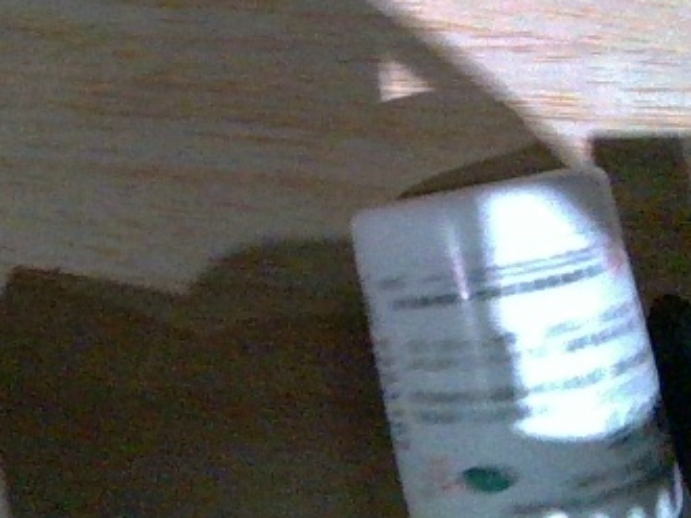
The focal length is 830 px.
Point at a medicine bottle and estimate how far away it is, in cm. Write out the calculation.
Location: (514, 362)
Opposite edges: (391, 437), (659, 394)
Apparent size = √((659 − 391)² + (437 − 394)²) = 271 px
True size ≈ 2.9 cm
Distance from the camera = focal length × true size / apparent size = 830 × 2.9 / 271 = 8.9 cm
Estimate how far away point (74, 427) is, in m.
0.106
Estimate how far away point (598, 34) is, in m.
0.113
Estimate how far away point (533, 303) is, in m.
0.086
